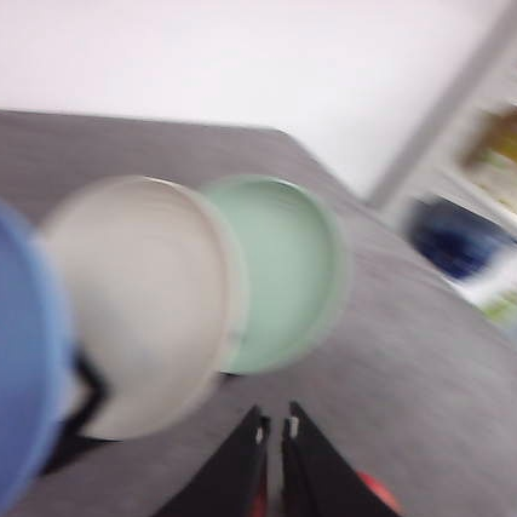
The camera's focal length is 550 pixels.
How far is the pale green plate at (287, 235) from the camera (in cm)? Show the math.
True size ≈ 20.0 cm
Opposite edges: (268, 177), (290, 360)
Apparent size = √((290 - 268)² + (360 - 177)²) = 184 px
Distance = focal length · true size / apparent size = 550 · 20.0 / 184 = 59.8 cm
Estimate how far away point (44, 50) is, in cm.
75.1
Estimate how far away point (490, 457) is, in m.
0.684
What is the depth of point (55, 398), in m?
0.300
